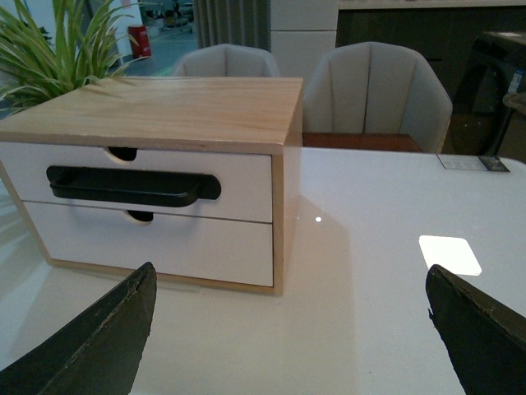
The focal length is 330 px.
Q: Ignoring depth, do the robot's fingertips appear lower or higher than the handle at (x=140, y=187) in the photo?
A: Lower
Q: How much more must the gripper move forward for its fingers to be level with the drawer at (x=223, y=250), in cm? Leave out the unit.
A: 23.3
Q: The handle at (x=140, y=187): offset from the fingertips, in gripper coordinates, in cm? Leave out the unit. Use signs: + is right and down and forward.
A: (-13.5, 8.6, 22.1)
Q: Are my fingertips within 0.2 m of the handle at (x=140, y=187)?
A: No
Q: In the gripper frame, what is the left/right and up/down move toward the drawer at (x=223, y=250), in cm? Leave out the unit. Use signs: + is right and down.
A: (-5.5, 17.7)
